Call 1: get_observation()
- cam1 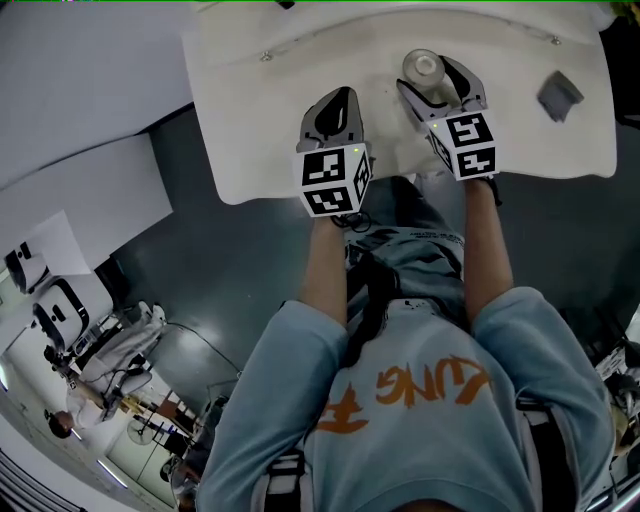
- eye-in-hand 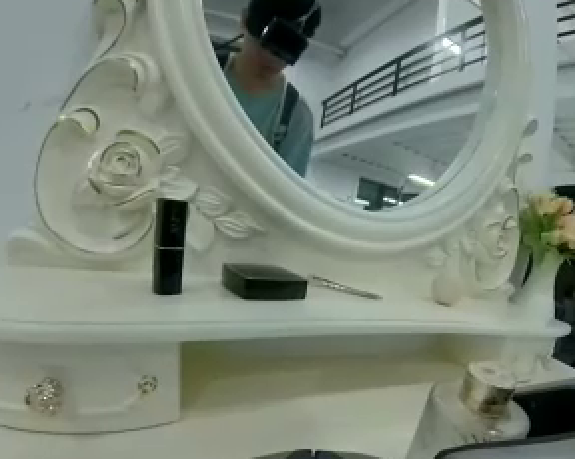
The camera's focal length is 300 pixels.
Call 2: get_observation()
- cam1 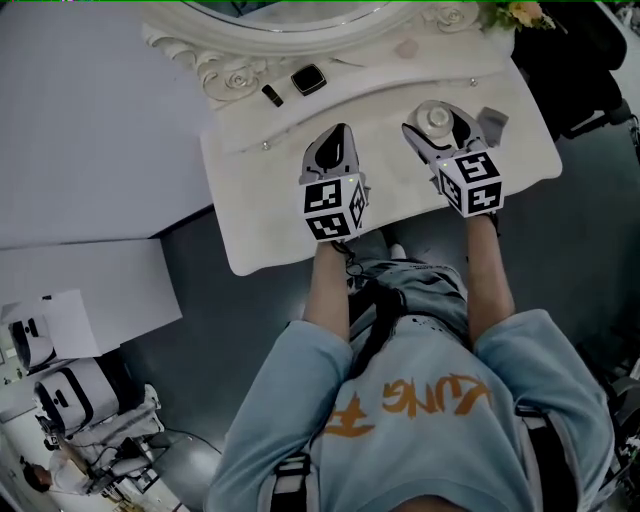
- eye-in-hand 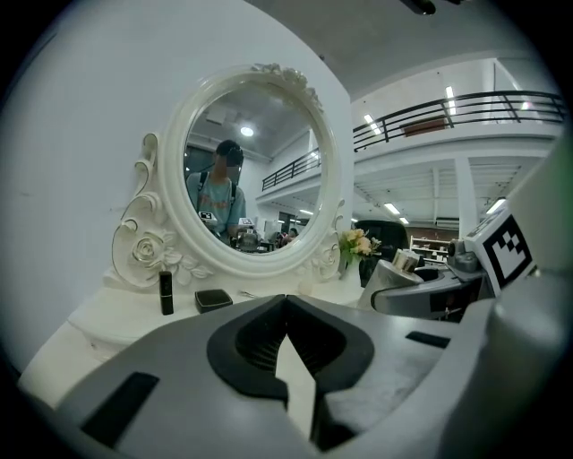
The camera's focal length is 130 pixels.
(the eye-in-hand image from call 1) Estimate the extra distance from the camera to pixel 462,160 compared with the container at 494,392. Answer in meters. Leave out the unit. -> 0.336
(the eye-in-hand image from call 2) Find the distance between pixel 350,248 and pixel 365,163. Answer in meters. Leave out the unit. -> 1.948
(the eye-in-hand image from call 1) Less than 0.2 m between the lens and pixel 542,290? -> nope
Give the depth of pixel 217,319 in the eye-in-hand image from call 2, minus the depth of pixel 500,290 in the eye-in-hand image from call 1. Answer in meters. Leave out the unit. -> -0.415
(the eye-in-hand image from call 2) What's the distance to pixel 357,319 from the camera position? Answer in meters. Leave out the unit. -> 0.065
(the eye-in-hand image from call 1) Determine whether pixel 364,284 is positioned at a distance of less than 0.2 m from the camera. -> nope
